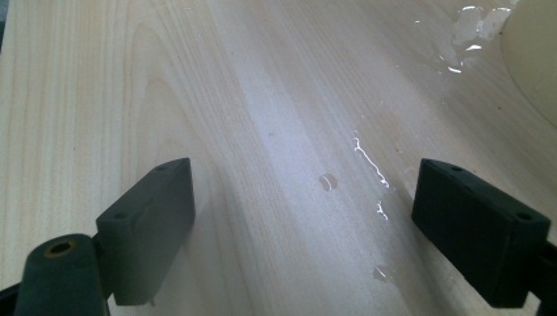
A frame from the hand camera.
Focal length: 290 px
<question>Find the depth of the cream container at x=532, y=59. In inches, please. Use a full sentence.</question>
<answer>The cream container at x=532, y=59 sits 5.0 inches from the camera.</answer>
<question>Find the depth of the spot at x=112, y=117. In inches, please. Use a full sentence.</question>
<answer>The spot at x=112, y=117 sits 4.9 inches from the camera.</answer>
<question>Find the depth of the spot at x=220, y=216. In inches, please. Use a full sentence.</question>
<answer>The spot at x=220, y=216 sits 4.1 inches from the camera.</answer>
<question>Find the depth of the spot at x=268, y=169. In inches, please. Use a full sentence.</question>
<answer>The spot at x=268, y=169 sits 4.4 inches from the camera.</answer>
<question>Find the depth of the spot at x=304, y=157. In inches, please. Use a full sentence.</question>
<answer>The spot at x=304, y=157 sits 4.5 inches from the camera.</answer>
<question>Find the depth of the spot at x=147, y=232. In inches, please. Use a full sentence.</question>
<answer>The spot at x=147, y=232 sits 2.4 inches from the camera.</answer>
